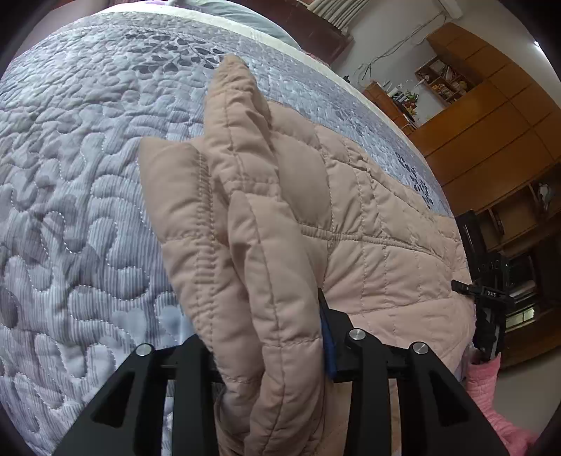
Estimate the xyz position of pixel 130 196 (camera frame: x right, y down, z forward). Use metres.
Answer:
(-0.081, -0.023, 0.094)

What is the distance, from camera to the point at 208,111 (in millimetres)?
97

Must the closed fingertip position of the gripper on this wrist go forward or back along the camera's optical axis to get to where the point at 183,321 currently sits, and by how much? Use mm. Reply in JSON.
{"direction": "back", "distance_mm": 41}

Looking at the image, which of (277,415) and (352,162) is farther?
(352,162)

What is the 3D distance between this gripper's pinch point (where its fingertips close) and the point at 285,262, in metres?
0.061

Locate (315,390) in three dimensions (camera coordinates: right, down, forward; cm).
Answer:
(1.3, 5.6, 6.6)

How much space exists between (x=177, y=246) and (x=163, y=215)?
0.049ft

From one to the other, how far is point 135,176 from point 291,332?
0.114 m

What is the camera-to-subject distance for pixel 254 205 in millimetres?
78

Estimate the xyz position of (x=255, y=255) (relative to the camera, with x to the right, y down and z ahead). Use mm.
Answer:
(-9, 6, 73)

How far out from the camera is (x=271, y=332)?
6.7 cm

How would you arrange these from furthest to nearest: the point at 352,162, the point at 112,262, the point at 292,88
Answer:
the point at 292,88 → the point at 352,162 → the point at 112,262

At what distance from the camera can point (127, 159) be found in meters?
0.099

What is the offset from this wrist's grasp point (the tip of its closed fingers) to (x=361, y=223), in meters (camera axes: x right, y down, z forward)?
(0.058, -0.046, 0.016)

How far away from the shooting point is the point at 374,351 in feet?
0.213

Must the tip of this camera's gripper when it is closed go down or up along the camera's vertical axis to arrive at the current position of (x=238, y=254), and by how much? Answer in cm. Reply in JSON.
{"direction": "up", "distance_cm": 2.9}

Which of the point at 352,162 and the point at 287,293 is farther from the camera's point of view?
the point at 352,162

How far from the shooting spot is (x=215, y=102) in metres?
0.097

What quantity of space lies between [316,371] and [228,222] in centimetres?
6.4

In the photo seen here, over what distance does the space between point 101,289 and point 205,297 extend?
5.5 cm

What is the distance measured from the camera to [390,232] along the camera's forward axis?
162 mm

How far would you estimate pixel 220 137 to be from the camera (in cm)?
8.8

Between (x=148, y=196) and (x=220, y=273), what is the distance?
0.049m

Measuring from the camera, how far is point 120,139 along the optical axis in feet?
0.324

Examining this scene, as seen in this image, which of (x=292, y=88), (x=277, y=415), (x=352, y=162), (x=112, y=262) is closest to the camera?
(x=277, y=415)

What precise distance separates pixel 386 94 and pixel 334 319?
3.041m

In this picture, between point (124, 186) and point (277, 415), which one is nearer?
point (277, 415)
